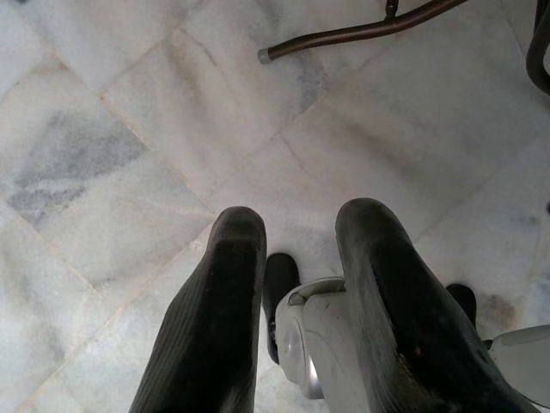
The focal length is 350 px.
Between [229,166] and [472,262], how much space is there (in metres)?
0.501

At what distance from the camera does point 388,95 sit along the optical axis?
2.225 feet

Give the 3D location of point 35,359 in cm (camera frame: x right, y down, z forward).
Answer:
(-43.1, 27.9, 62.2)

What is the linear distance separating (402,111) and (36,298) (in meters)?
0.766

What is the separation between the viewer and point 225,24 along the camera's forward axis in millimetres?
672

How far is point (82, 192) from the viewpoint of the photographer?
2.100 feet

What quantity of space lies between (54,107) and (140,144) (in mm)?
174

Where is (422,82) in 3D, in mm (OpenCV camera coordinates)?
(287, -239, 683)

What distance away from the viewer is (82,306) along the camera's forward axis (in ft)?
2.066

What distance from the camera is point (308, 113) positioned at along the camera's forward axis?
0.669 m

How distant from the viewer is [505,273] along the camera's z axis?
2.195 ft

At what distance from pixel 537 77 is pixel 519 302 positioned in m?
0.414

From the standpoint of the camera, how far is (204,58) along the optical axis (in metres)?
0.665

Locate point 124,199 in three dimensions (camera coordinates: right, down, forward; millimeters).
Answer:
(-281, -8, 642)

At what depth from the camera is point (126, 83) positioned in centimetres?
65.4

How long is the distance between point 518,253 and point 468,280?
11.4 centimetres

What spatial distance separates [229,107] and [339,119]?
0.209 m

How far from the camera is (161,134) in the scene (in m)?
0.652
